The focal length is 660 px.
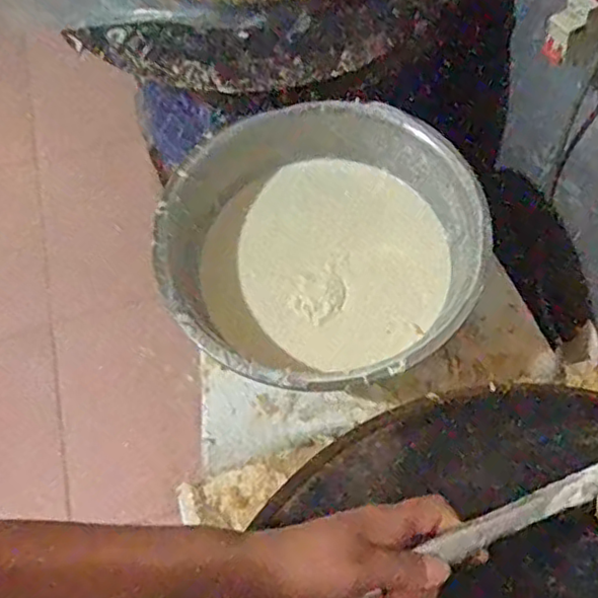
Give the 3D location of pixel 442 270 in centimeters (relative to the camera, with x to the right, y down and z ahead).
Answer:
(19.3, -3.9, 86.6)

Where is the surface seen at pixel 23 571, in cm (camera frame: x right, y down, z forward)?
(-14.1, 14.1, 36.3)

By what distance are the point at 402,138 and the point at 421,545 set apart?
0.616m

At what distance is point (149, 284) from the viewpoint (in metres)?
0.785

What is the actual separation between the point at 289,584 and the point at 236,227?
54.5 centimetres

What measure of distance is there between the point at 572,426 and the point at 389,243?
1.374 ft

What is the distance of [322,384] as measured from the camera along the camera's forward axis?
2.339 feet

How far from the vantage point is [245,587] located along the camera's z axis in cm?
39.0

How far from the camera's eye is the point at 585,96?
79.8cm

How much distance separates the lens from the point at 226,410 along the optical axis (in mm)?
822

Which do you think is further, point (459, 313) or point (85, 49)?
point (85, 49)

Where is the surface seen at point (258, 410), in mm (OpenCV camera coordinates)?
(-47, 138, 831)

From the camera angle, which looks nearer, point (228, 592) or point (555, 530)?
point (228, 592)

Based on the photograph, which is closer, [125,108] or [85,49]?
[85,49]

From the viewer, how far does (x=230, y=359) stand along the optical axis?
0.725 m

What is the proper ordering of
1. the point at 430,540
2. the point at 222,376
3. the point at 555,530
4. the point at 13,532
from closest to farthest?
the point at 13,532, the point at 430,540, the point at 555,530, the point at 222,376

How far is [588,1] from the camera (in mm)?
659

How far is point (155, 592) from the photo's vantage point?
1.264 feet

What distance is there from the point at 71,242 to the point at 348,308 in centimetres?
33.9

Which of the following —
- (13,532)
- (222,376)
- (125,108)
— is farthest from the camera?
(125,108)

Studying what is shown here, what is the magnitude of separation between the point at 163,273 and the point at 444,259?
361 mm

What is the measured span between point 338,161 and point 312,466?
0.503m

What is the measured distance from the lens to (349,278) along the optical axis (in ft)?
2.857
